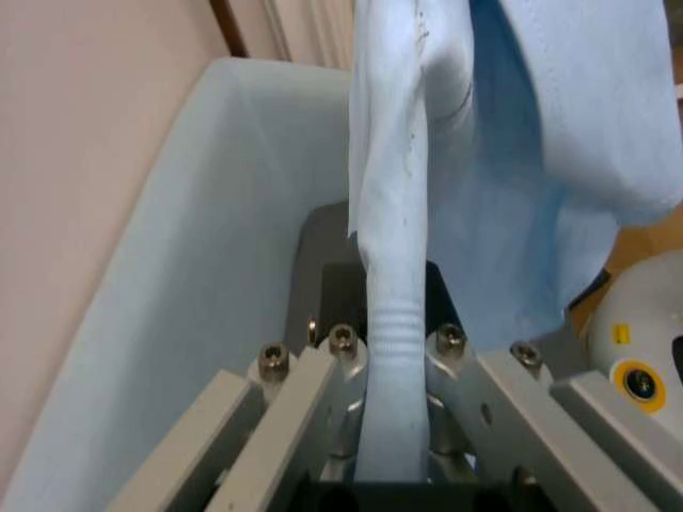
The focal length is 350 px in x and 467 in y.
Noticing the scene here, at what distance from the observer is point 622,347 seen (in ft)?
2.43

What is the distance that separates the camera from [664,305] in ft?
2.43

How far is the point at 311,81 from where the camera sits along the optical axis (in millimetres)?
833

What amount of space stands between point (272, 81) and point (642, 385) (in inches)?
36.50

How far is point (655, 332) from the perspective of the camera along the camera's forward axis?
0.72m

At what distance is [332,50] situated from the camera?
4.221 feet

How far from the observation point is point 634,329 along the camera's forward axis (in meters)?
0.74

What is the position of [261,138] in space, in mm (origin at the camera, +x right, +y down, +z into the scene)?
(-189, -226, 857)

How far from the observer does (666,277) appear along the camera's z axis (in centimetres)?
76.2

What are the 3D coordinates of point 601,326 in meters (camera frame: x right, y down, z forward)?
(0.608, 0.116, 0.795)

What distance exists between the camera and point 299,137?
2.869 ft

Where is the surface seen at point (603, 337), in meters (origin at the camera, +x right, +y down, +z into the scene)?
(0.606, 0.133, 0.786)

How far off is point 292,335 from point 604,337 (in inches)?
28.40

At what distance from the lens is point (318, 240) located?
958 millimetres
